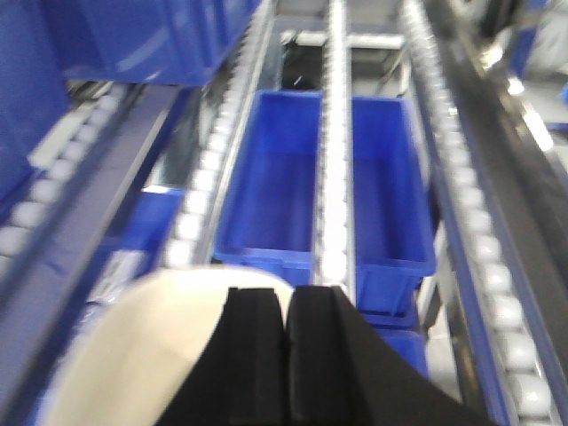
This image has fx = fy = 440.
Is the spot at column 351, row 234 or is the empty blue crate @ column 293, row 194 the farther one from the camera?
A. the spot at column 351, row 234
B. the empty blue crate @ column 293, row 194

B.

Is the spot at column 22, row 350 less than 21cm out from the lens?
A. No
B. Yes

A.

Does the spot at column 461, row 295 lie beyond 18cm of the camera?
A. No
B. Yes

B.

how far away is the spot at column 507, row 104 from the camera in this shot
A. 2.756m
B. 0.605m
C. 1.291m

B.

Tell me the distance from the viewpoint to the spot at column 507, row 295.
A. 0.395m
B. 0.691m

A.

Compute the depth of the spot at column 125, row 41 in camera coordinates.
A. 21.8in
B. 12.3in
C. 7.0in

A.

